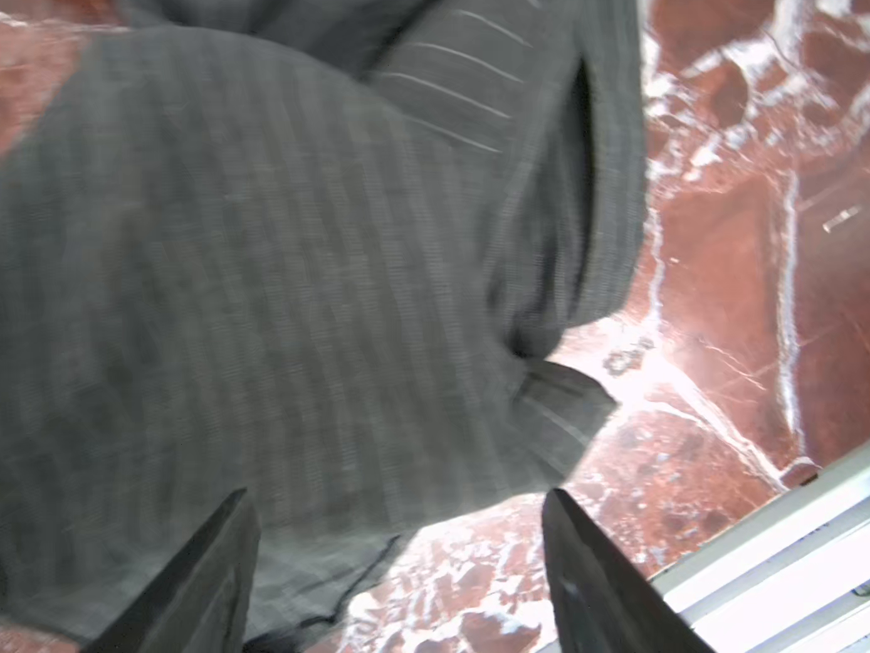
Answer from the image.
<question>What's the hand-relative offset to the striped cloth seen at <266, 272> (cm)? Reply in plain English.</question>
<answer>4 cm left, 3 cm up and 7 cm forward to get there.</answer>
